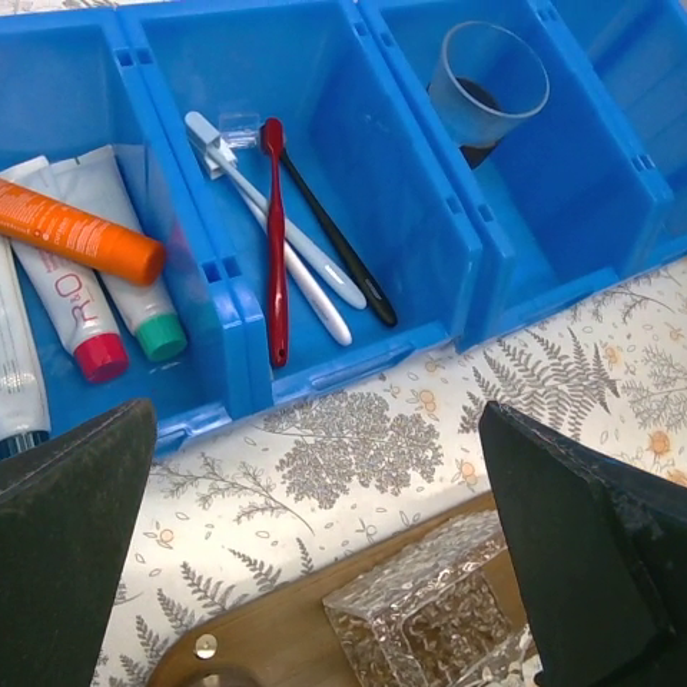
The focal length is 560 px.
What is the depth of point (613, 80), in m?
0.534
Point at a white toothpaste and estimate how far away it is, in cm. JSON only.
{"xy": [88, 179], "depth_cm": 38.0}
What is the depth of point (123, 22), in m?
0.311
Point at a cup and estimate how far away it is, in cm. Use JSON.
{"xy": [488, 85], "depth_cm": 47.1}
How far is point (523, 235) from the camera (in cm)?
48.6
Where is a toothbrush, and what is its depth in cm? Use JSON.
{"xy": [272, 129], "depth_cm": 40.9}
